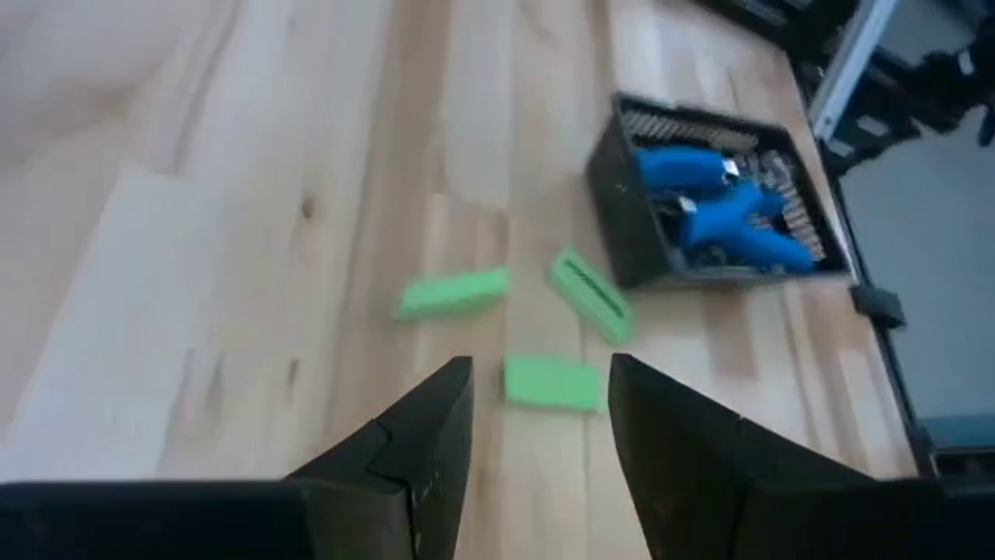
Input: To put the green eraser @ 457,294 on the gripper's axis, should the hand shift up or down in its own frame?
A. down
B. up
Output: A.
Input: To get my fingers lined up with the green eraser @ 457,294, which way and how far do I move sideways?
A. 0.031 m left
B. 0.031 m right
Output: A.
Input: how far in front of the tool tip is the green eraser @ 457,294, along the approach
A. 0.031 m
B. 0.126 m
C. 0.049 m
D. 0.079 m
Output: B.
